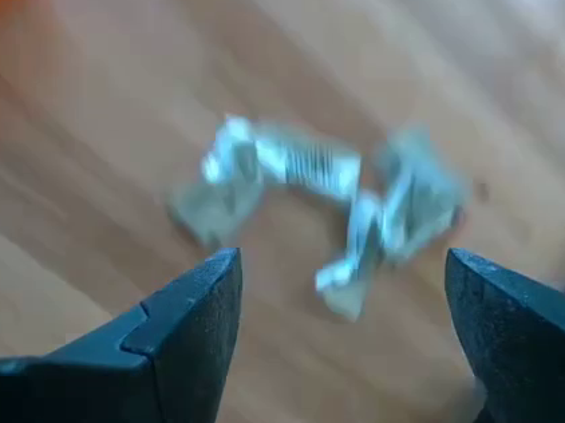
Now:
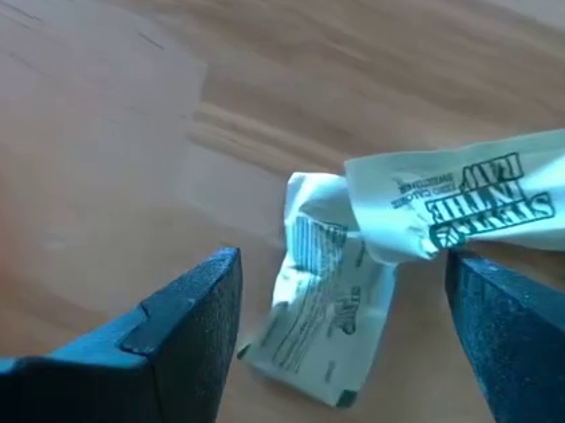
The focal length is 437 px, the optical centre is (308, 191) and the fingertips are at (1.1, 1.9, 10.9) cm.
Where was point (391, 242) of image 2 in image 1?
[269, 169]
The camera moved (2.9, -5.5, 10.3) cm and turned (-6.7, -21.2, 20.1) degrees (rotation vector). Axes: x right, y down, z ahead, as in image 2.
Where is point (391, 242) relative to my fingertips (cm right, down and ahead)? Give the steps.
Match in image 1: (269, 169)
Lens distortion: small
Corrected for the turn = (269, 169) rotated by (6.7, 21.2, -20.1) degrees = (416, 102)
Shift in y = 102 - 242 = -140 px
Pixels from centre = 102 - 191 = -89 px
Depth = (focal length * move down - pixels from centre * move ahead) / shift = (437 * (-5.5) - (-89) * 10.3) / (-140) = (-2403.5 - (-916.7)) / (-140) = -1486.8 / (-140) = 10.6 cm
Right of the camera = (x - centre x) * depth / focal length = (391 - 308) * 10.6 / 437 = 2.0 cm
Down from the camera = (y - centre y) * depth / focal length = (242 - 191) * 10.6 / 437 = 1.2 cm
From the fingertips = (right, down, depth) - fingertips = (2.0, 1.2, 10.6) - (1.1, 1.9, 10.9) = (0.9, -0.7, -0.3) cm
Between the fingers? yes
